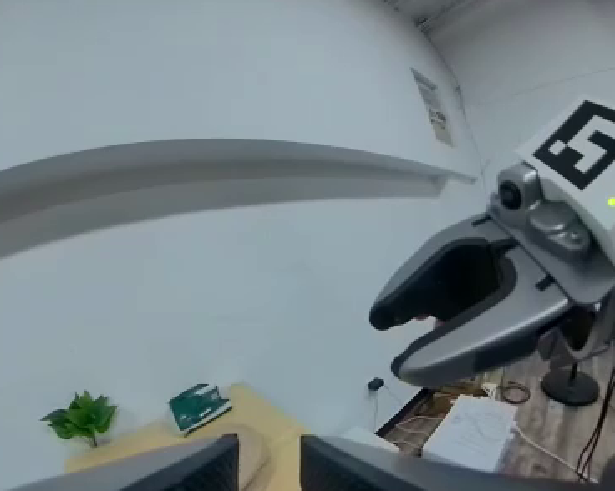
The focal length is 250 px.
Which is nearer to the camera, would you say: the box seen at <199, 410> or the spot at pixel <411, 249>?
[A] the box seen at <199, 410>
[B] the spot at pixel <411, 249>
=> A
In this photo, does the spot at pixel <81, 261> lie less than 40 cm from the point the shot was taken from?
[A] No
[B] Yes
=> A
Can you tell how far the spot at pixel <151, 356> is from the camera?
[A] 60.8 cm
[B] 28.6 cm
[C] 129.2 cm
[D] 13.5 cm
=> A
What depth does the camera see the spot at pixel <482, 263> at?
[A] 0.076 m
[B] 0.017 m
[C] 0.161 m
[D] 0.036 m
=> C
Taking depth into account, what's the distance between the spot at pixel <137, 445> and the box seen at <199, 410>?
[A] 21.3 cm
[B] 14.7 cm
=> A
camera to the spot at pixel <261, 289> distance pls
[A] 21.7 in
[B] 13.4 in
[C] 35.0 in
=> C
